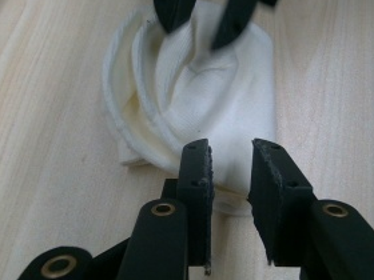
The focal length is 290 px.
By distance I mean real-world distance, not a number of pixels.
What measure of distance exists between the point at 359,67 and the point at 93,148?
0.149 metres

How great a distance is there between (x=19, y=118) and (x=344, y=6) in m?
0.194

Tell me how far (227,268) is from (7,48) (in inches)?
6.30

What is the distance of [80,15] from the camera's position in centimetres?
17.0

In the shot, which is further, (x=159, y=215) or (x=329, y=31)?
(x=329, y=31)

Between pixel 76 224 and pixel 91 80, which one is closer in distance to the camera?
pixel 76 224

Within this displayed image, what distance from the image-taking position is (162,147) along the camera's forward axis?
118mm

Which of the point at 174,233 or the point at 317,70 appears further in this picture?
the point at 317,70

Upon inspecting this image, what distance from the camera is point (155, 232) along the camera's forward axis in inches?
2.37

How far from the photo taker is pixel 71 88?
154mm

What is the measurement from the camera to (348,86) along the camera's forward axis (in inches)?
6.00

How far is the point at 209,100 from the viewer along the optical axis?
0.401 feet

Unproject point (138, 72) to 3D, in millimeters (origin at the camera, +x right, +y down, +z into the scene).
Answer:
(-20, -29, 125)

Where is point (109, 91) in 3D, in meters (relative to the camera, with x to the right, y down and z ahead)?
(-0.034, -0.021, 0.130)

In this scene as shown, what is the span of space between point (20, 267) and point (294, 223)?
116mm

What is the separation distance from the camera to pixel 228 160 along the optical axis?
0.112 meters

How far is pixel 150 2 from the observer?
17.2cm
